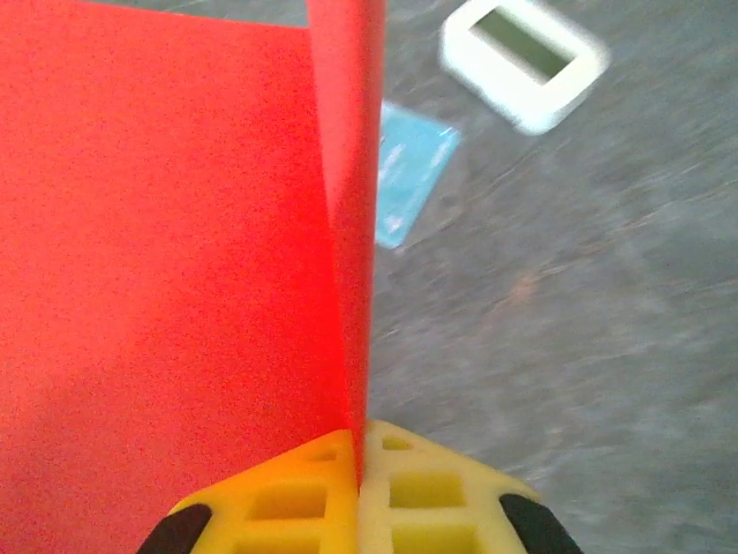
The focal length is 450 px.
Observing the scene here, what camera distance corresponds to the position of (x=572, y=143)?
26.4 cm

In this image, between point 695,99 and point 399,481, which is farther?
point 695,99

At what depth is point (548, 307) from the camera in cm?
23.5

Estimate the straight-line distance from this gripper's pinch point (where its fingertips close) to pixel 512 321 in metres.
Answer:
0.160

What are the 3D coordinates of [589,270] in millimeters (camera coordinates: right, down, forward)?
(120, -4, 240)

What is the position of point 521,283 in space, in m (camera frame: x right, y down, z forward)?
(0.084, 0.003, 0.240)

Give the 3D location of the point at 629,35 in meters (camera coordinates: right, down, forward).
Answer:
(0.169, -0.154, 0.286)

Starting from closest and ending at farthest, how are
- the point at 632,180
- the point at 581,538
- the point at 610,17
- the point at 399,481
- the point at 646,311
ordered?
the point at 399,481, the point at 581,538, the point at 646,311, the point at 632,180, the point at 610,17

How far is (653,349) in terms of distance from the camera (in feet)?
0.740

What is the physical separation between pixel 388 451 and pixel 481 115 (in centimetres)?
24.3

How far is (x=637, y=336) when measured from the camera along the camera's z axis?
228 mm

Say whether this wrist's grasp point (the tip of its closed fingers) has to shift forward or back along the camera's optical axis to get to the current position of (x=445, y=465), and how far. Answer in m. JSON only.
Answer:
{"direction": "back", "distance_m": 0.022}

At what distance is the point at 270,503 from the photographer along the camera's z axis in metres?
0.070

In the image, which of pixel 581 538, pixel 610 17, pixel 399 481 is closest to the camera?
pixel 399 481

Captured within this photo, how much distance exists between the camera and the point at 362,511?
0.198ft

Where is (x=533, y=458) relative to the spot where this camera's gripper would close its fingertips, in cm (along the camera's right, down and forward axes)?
(7.9, 5.1, 12.0)

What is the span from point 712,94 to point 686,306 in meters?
0.137

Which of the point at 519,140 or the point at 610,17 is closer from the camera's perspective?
the point at 519,140

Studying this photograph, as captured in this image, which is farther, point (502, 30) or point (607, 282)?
point (502, 30)

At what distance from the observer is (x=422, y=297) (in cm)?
24.0

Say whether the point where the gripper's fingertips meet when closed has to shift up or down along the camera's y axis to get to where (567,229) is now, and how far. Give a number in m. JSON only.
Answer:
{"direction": "up", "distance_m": 0.062}

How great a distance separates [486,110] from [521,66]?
0.101ft

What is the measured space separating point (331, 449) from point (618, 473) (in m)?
0.190

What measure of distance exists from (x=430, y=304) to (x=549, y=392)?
7.3 cm

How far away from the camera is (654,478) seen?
20.8 centimetres

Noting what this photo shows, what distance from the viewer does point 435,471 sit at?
70 mm

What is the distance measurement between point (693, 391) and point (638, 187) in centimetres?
11.2
